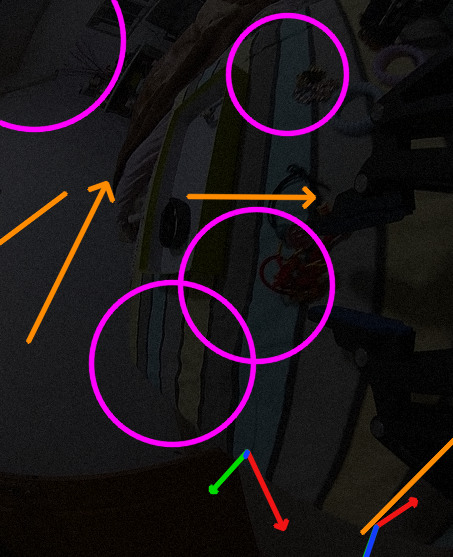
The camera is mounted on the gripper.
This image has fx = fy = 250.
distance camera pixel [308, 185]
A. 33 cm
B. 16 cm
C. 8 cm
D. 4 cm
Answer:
B. 16 cm
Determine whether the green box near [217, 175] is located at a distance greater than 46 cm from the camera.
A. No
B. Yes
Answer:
A. No
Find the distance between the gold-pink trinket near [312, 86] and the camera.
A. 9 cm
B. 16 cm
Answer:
B. 16 cm
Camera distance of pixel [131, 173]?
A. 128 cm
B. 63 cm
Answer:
B. 63 cm
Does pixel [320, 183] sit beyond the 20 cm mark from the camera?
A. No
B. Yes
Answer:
A. No
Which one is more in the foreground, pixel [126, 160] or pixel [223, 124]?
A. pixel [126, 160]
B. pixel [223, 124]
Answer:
B. pixel [223, 124]
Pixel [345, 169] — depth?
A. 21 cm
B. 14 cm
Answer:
B. 14 cm
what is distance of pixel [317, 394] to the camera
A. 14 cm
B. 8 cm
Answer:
A. 14 cm
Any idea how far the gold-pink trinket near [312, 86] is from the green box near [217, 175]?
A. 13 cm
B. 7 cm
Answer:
A. 13 cm
